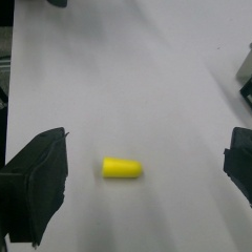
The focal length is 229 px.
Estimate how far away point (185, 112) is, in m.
0.184
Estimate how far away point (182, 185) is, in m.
0.146
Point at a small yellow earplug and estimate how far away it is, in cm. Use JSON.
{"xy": [123, 169], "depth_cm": 13.8}
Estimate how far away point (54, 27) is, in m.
0.234
